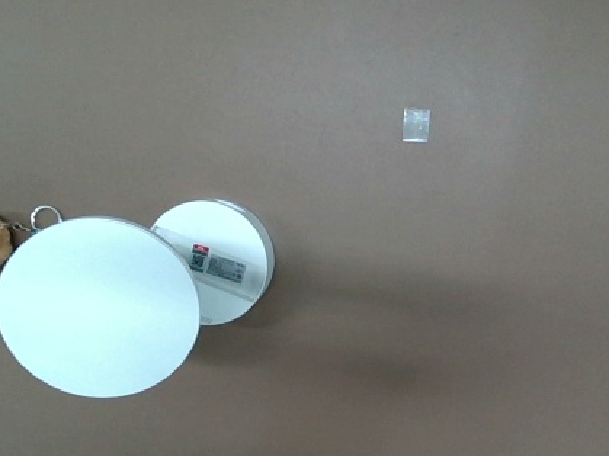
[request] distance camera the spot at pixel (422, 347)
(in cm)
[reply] approximately 54.9 centimeters
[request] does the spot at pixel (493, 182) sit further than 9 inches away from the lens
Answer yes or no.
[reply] yes
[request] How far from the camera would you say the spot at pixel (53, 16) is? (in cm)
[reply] approximately 55.5 centimeters
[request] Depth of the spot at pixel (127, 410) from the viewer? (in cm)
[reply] approximately 59.1 centimeters
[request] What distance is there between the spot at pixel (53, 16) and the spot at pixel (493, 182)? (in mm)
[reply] approximately 438 millimeters
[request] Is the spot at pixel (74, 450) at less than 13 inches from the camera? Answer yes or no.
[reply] no
